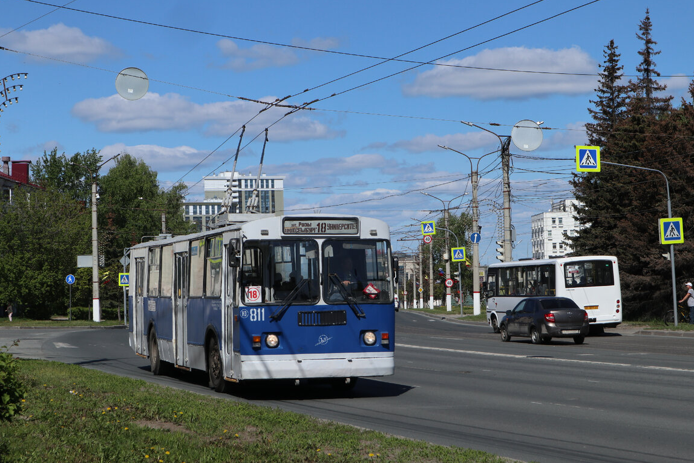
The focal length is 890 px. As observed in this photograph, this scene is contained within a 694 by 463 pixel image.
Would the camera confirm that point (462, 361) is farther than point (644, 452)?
Yes

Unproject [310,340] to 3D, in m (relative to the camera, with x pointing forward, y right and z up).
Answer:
(13.79, -0.57, -1.68)

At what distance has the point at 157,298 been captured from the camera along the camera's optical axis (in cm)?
1901

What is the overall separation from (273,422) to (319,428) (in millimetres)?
703

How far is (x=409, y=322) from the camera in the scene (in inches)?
2072

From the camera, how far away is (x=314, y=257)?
1402 cm

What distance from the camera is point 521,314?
30.1 m

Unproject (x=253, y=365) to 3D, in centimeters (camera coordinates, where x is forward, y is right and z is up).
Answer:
(1356, -143, -204)

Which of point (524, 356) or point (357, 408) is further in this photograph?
point (524, 356)

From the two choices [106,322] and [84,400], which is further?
[106,322]

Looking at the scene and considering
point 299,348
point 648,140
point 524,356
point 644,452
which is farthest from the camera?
point 648,140

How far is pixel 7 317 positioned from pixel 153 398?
219 feet

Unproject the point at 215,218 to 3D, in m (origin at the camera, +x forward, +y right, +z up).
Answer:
(17.57, -2.60, 0.26)

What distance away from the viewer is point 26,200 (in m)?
65.5

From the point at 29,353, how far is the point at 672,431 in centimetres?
2094

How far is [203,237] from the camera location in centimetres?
1599

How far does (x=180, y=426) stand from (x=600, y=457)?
172 inches

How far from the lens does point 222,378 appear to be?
14.7 m

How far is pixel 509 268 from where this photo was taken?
38.1 meters

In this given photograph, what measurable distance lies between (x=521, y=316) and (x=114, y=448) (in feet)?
77.2

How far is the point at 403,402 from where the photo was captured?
13.3 m

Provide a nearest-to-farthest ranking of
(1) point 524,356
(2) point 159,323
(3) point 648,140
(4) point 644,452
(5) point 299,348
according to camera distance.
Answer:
(4) point 644,452 → (5) point 299,348 → (2) point 159,323 → (1) point 524,356 → (3) point 648,140

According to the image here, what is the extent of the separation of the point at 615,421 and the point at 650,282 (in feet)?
105
